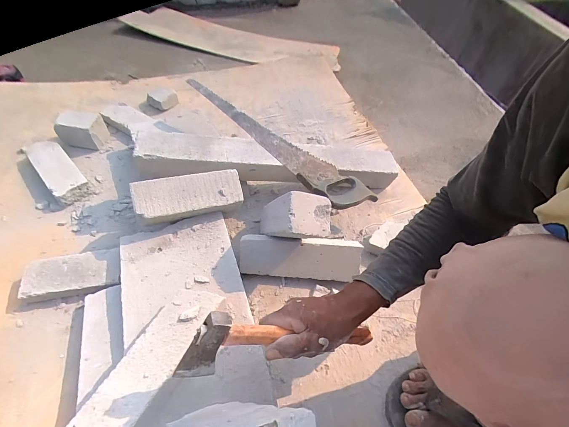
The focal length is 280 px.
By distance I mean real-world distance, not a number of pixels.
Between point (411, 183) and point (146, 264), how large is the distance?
67.6 centimetres

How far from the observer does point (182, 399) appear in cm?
38.0

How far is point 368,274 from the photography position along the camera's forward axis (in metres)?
0.360

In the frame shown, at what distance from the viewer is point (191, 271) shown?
506 mm

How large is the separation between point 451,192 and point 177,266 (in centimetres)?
45.6

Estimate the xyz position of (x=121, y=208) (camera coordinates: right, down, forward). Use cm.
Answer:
(-39.8, -1.3, 67.6)

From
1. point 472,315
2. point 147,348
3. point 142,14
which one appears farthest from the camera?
point 142,14

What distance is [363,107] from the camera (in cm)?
102.9

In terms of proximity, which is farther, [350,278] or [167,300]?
[350,278]

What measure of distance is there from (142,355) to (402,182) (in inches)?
27.69

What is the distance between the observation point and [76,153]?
813 millimetres

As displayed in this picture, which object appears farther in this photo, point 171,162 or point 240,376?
point 171,162

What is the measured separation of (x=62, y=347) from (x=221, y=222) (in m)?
0.354

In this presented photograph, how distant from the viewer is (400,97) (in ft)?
3.650

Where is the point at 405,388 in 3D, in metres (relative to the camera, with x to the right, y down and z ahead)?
(0.199, 0.288, 0.456)

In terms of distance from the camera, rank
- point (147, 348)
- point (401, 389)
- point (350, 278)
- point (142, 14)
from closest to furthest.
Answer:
point (147, 348) → point (401, 389) → point (350, 278) → point (142, 14)

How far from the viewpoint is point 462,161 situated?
890mm

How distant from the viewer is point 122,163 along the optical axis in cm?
76.1

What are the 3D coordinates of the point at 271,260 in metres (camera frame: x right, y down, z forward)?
(-0.025, 0.093, 0.555)

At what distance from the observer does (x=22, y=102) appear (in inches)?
34.17

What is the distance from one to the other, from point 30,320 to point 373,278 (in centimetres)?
62.2

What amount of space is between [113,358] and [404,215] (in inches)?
25.97
